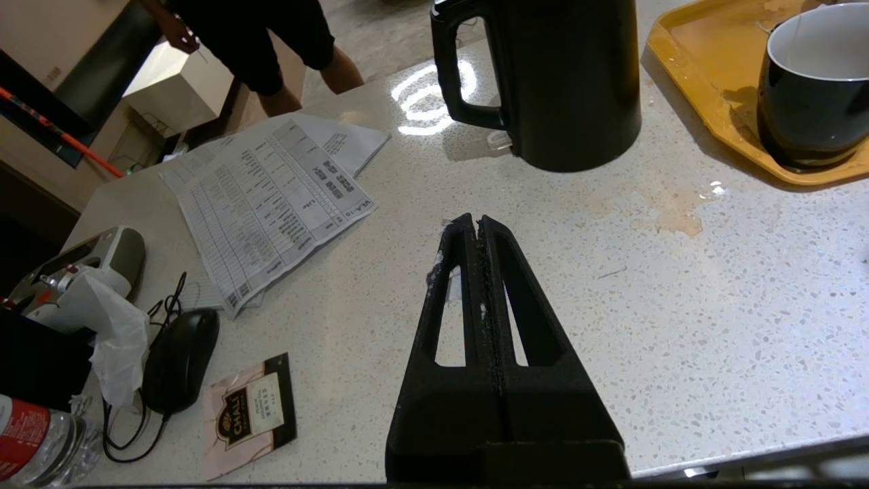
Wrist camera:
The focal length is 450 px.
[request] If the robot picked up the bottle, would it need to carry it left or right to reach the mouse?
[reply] right
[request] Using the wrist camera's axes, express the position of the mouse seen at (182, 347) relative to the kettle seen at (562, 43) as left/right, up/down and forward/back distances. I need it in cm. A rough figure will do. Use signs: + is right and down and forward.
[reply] -37, 27, 10
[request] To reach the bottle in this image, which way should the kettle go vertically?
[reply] down
